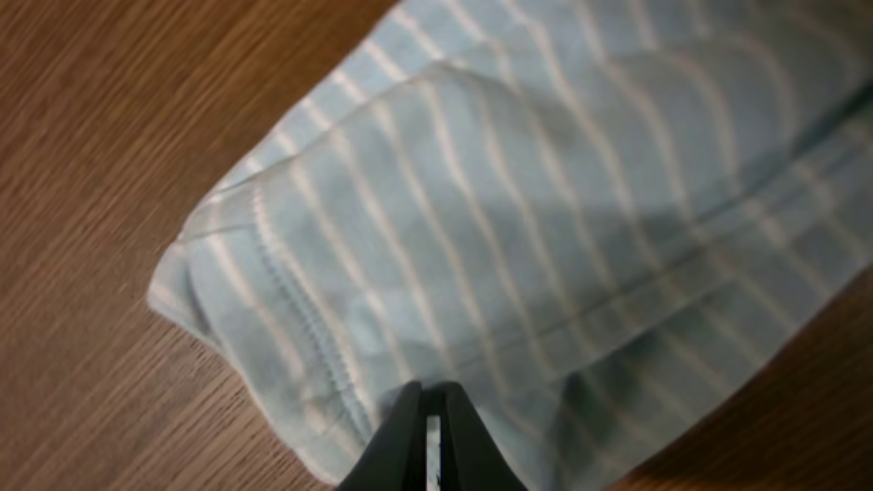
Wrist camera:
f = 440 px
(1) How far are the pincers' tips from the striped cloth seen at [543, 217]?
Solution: 1.9 inches
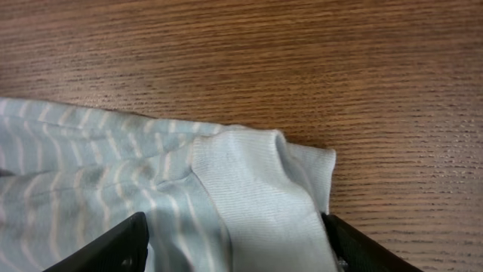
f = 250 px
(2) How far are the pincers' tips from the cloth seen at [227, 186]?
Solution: 0.6 inches
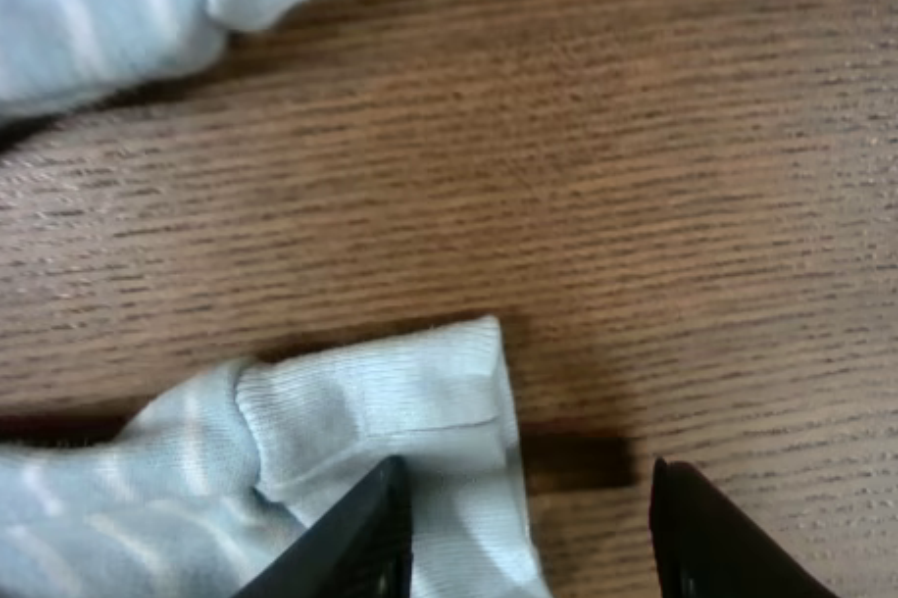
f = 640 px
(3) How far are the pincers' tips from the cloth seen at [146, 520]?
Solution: 2.2 inches
